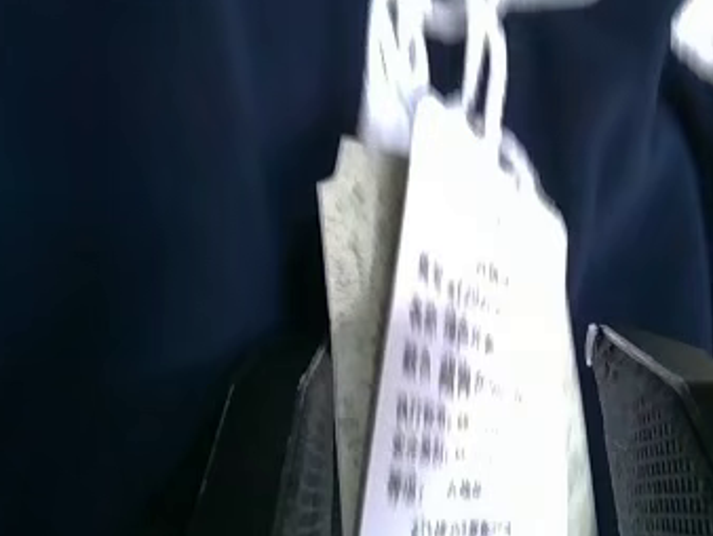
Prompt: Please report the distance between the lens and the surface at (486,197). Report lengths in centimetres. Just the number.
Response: 10.9

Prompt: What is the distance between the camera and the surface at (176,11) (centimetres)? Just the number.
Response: 8.6

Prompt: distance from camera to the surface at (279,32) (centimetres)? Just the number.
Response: 10.0

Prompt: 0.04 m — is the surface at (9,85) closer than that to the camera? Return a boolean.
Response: false

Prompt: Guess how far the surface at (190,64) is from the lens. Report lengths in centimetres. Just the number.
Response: 8.6

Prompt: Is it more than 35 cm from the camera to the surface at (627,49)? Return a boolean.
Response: false

